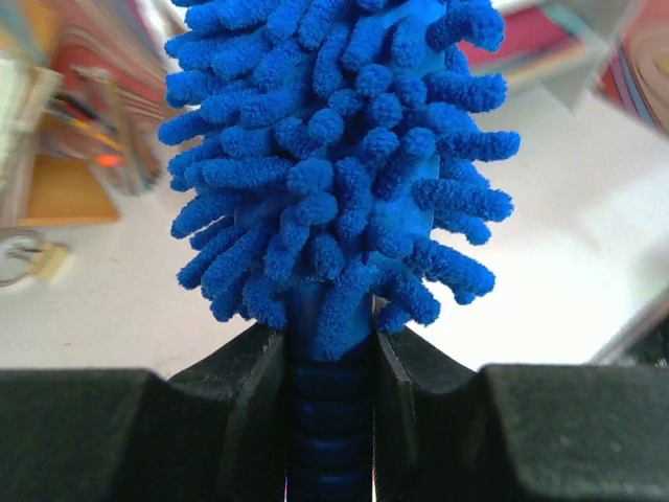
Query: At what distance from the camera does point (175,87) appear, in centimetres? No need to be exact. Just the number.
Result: 11
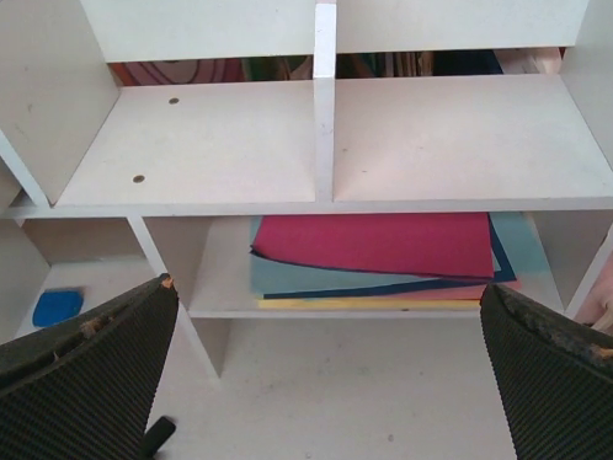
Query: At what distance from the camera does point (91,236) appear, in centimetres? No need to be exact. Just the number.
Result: 64
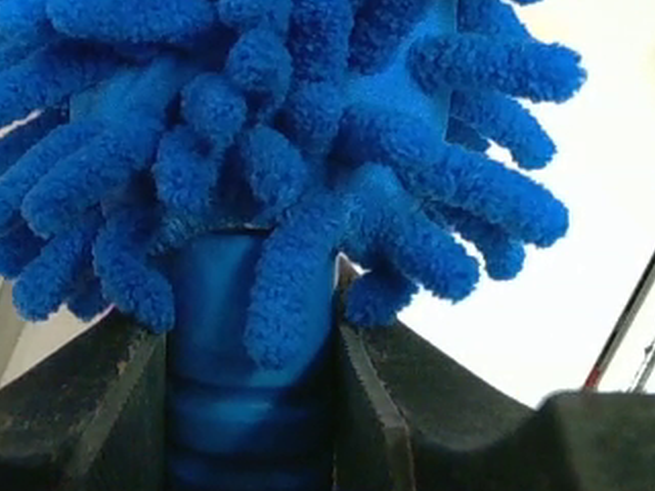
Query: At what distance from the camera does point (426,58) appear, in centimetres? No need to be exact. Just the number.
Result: 10
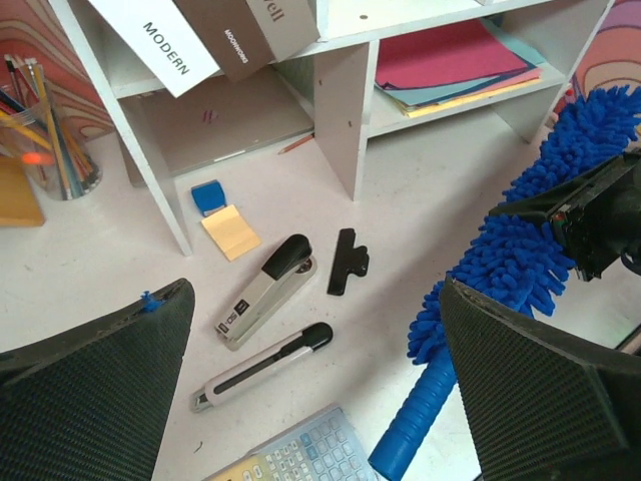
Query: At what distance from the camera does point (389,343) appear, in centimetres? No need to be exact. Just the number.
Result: 45
